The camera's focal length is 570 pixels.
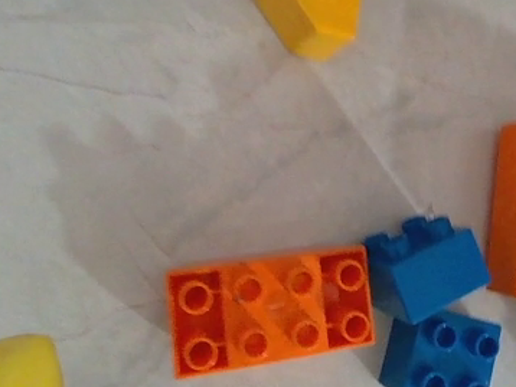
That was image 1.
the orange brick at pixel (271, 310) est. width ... 3.1 centimetres
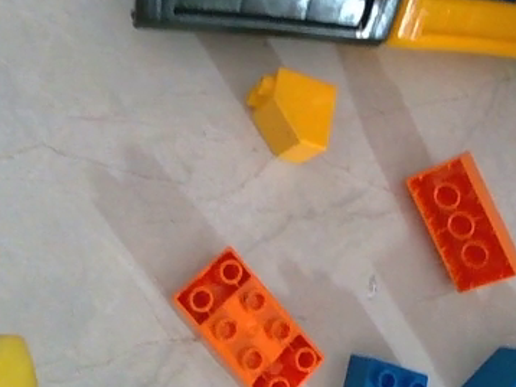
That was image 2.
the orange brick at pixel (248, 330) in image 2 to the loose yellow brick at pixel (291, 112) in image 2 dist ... 9.3 centimetres
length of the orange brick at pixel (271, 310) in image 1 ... 6.3 centimetres
